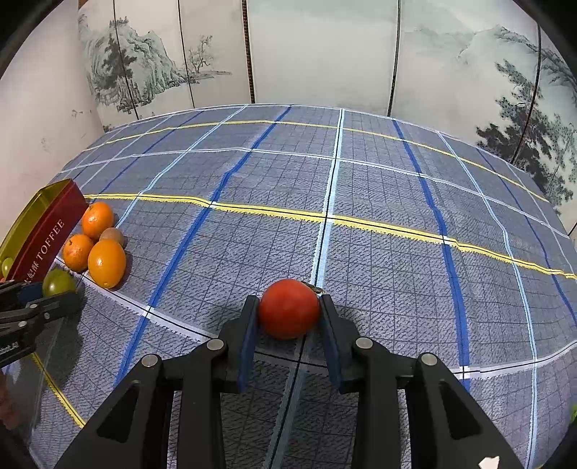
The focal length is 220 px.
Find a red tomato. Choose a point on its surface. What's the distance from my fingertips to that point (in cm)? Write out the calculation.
Where the fingertips would meet: pixel (288, 306), depth ≈ 12.9 cm
Red tomato: pixel (289, 308), depth ≈ 10.0 cm
Forward = object depth − fingertip depth = 10.0 − 12.9 = -2.9 cm
Right of the fingertips ≈ 0.1 cm
Down from the fingertips ≈ -0.7 cm
Distance = √(forward² + right² + down²) = √((-2.9)² + 0.1² + (-0.7)²) = 3.0 cm
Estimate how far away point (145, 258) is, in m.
0.155
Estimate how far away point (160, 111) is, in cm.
98.6
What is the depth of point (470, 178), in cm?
22.5
